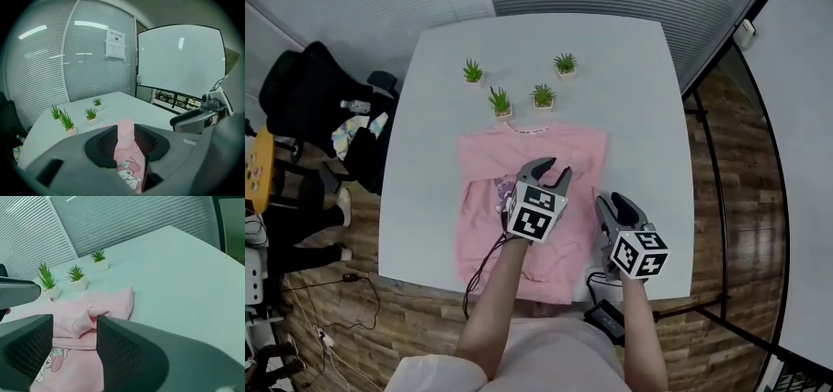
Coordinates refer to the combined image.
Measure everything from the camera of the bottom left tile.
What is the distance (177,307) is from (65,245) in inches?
34.36

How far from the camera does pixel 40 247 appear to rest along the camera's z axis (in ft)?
2.711

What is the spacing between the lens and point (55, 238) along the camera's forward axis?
0.785 meters

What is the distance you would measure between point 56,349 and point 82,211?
820mm

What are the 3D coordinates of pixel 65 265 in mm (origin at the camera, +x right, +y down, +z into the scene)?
(-393, -195, 794)

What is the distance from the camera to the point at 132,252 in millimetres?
555

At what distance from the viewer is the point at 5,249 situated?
83.1 cm

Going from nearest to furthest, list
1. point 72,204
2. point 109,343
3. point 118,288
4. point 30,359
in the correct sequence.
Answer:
point 30,359 < point 109,343 < point 118,288 < point 72,204

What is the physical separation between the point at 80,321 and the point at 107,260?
40.9 cm

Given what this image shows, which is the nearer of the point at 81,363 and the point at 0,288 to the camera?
the point at 0,288

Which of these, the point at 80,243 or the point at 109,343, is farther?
the point at 80,243

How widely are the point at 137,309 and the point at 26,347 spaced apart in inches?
9.35

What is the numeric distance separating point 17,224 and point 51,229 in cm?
38.1

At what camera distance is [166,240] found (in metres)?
0.526

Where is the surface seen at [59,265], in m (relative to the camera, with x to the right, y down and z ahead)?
(-0.480, -0.210, 0.850)

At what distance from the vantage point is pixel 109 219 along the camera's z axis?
2.369 feet

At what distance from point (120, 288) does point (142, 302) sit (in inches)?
3.53

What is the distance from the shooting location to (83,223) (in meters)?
0.728

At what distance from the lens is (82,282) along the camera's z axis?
0.397m

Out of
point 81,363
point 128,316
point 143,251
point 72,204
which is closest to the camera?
point 81,363

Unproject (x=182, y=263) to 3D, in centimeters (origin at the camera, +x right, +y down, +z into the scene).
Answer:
(17.3, -7.7, 35.5)

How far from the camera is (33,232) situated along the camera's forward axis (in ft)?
2.419

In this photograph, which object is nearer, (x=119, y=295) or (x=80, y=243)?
(x=119, y=295)
